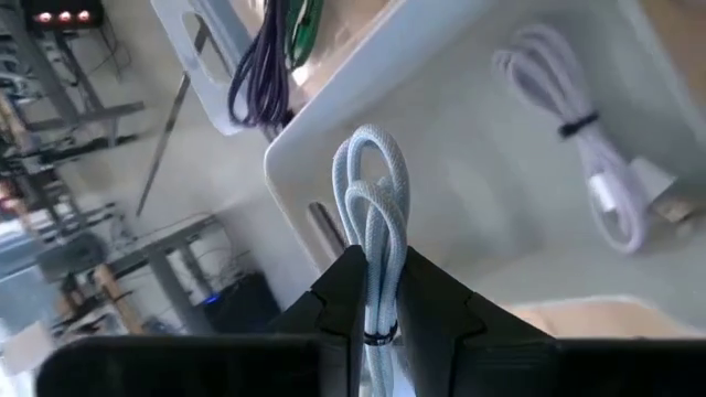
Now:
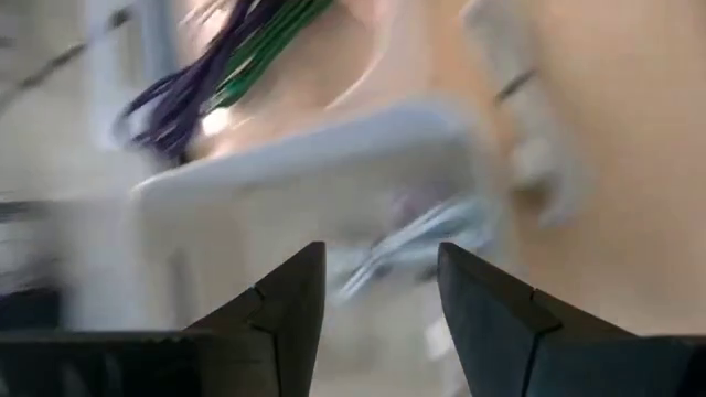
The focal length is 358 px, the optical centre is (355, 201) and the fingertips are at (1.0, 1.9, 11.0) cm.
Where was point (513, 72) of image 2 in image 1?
out of view
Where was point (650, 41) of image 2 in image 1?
out of view
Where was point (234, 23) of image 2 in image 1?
out of view
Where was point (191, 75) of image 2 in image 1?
[262, 42]
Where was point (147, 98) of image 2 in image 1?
[238, 83]
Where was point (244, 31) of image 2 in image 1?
out of view
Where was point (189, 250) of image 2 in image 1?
[321, 198]
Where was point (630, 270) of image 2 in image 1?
out of view
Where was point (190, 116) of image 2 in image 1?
[278, 78]
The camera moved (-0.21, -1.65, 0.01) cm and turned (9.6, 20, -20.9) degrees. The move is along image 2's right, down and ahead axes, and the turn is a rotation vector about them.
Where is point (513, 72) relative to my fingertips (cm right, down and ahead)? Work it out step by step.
In image 1: out of view, so can't triangulate
Depth ≈ 17.8 cm
Right of the camera = (x - centre x) · depth / focal length = (513 - 355) · 17.8 / 358 = 7.9 cm
Down from the camera = (y - centre y) · depth / focal length = (72 - 201) · 17.8 / 358 = -6.4 cm
Offset = (right, down, depth) - fingertips = (7.9, -6.4, 17.8) - (1.0, 1.9, 11.0) = (6.9, -8.3, 6.8) cm
Is that point where the fingertips would close? no
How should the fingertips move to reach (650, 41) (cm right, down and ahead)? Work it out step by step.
In image 1: out of view, so can't triangulate
Depth ≈ 15.2 cm
Right of the camera ≈ 12.7 cm
Down from the camera ≈ -6.9 cm
Offset = (right, down, depth) - fingertips = (12.7, -6.9, 15.2) - (1.0, 1.9, 11.0) = (11.7, -8.8, 4.2) cm
Is that point where the fingertips would close? no
